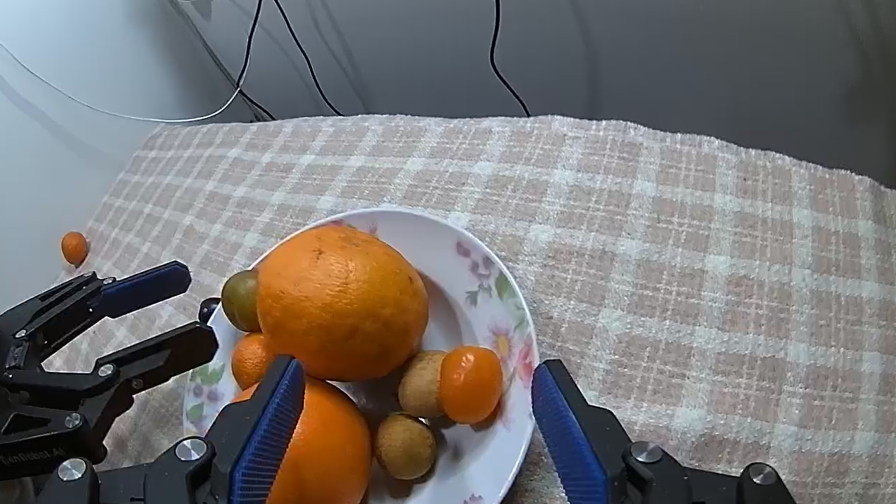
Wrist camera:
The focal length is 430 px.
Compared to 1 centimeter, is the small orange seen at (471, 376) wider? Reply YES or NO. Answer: YES
